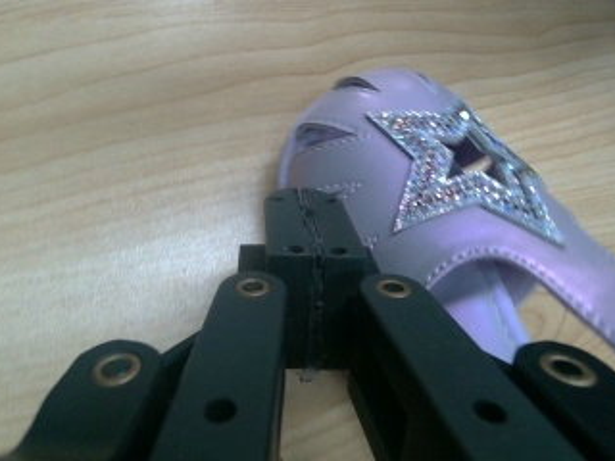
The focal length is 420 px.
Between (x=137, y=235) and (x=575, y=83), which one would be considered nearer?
(x=137, y=235)

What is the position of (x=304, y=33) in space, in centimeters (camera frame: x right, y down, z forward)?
(-0.1, -8.0, 17.0)

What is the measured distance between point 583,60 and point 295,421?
232 mm

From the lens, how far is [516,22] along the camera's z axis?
0.727 ft

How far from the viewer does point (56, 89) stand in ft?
0.41

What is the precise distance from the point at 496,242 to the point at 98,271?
0.10 metres

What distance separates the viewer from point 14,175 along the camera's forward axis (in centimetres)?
11.1

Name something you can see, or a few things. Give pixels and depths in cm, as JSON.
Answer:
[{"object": "lilac sandal", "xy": [452, 208], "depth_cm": 9.7}]

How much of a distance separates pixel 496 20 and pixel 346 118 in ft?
0.50

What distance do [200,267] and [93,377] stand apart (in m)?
0.07

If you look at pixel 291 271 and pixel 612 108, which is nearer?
pixel 291 271

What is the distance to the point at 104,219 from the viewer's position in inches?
4.54

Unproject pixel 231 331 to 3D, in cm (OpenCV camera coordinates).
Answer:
(-1.2, 1.6, 6.4)

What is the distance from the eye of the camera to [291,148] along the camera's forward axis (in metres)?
0.13

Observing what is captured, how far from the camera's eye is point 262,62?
15.7 centimetres

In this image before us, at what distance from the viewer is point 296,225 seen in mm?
94

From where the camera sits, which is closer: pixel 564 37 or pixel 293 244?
pixel 293 244

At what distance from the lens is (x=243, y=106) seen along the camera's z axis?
0.480ft
